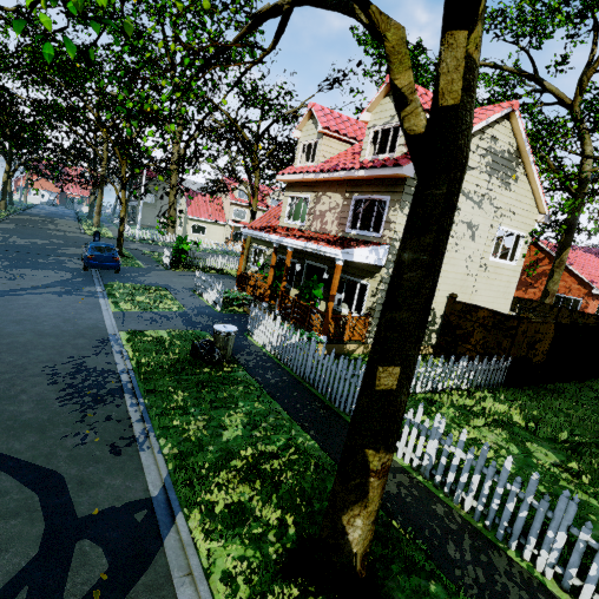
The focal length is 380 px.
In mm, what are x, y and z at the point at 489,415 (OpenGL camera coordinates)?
(4938, -3030, -10053)

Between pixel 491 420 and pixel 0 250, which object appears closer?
pixel 491 420

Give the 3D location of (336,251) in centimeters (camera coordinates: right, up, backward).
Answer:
(113, 149, -1187)

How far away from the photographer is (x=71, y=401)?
7.03 m

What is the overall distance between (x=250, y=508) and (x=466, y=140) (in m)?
5.22

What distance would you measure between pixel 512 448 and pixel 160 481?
7.34 m

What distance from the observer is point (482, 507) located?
5.89 m

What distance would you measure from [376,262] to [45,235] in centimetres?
2897

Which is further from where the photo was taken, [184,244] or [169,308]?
[184,244]

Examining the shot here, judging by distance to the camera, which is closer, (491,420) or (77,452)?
(77,452)

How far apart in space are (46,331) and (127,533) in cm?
772

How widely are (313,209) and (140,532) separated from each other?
1428 cm

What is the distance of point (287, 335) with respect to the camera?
11.0m

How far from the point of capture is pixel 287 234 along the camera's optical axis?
609 inches

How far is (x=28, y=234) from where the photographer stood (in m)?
28.5

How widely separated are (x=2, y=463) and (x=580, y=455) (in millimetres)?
11387

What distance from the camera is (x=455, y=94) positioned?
370 cm

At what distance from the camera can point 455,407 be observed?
33.4 ft

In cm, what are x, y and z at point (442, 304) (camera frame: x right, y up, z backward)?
(553, -21, -1494)

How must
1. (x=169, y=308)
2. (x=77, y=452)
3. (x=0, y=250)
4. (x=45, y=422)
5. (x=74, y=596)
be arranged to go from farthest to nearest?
(x=0, y=250)
(x=169, y=308)
(x=45, y=422)
(x=77, y=452)
(x=74, y=596)

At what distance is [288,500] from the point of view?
5.51 m

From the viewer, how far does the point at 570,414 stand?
1154 centimetres

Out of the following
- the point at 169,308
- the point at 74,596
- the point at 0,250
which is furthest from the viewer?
the point at 0,250
